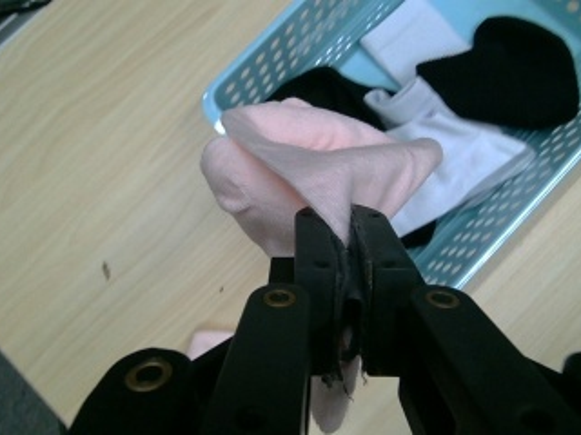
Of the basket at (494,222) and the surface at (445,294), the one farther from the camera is the basket at (494,222).
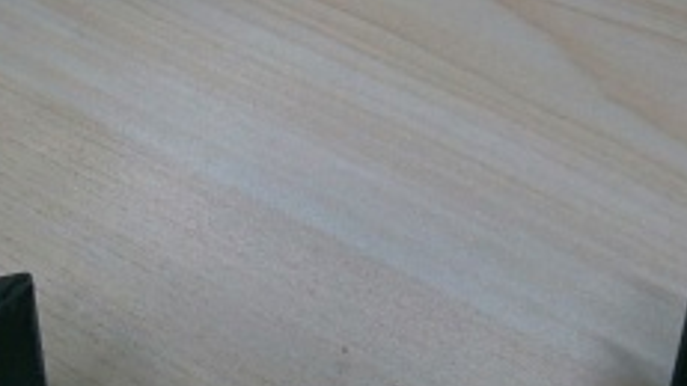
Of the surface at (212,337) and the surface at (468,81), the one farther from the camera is the surface at (468,81).
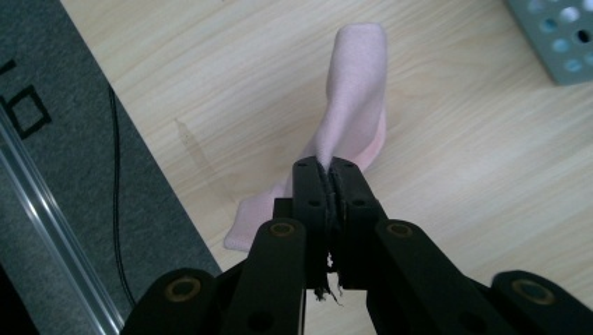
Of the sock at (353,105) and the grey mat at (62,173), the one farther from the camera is the grey mat.
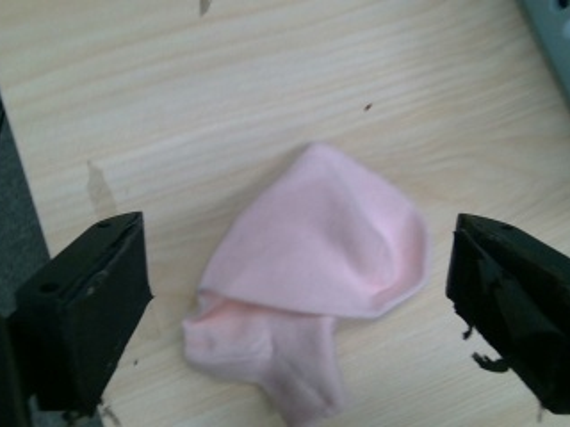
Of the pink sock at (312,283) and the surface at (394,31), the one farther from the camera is the surface at (394,31).
